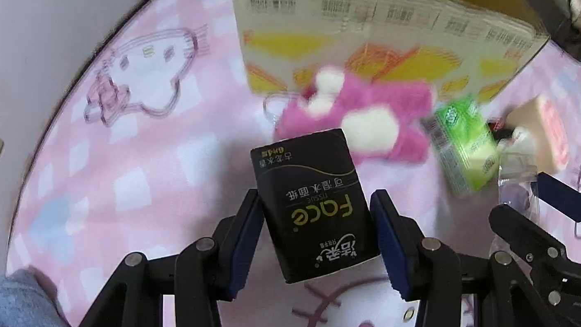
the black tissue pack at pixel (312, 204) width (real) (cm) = 4.5
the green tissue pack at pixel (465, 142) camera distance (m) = 0.177
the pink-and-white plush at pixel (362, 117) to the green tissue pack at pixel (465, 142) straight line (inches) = 3.5
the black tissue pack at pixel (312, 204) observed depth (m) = 0.104
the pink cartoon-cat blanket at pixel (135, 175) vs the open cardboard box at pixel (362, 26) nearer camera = open cardboard box
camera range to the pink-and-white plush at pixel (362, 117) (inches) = 6.5
